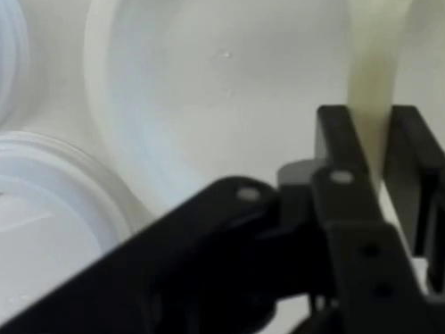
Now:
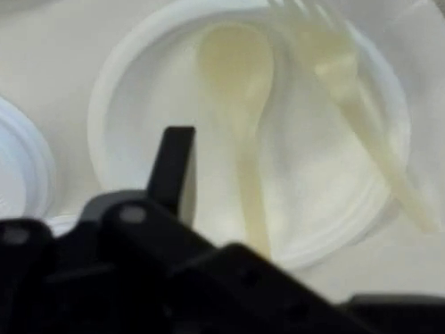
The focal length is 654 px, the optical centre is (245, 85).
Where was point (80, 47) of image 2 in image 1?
out of view
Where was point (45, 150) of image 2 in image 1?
[22, 34]
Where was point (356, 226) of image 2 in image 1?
hidden
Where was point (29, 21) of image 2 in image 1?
out of view
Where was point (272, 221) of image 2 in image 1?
hidden
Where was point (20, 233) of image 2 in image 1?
on the gripper
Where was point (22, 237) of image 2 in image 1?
on the gripper
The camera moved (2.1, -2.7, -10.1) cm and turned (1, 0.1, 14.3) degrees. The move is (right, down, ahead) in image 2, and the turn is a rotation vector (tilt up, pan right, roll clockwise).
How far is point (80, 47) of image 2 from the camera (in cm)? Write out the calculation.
In image 1: out of view, so can't triangulate
Depth ≈ 30.5 cm
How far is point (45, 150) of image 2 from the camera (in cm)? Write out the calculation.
In image 1: (22, 34)
Lens distortion: small
Corrected for the turn = (22, 34) rotated by (-1, -0.1, -14.3) degrees = (17, 102)
Shift in y = 102 − 150 = -48 px
Pixels from centre = 102 − 85 = 17 px
Depth = (focal length × move down − pixels from centre × move ahead) / shift = (654 × (-2.7) − 17 × (-10.1)) / (-48) = (-1765.8 − (-171.7)) / (-48) = -1594.1 / (-48) = 33.2 cm
